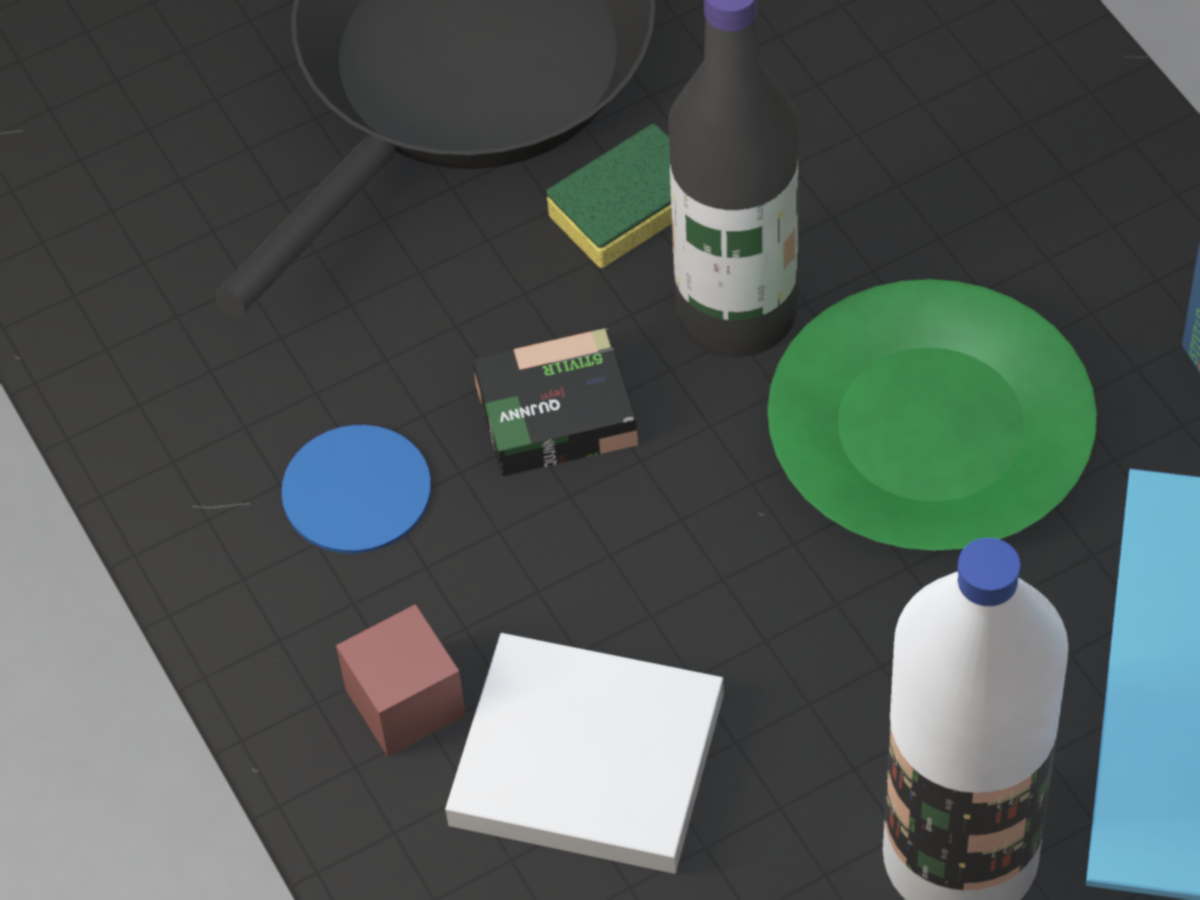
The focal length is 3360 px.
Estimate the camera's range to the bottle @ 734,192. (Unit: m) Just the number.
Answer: 1.96
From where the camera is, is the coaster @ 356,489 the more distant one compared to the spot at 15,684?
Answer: no
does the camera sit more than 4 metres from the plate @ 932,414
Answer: no
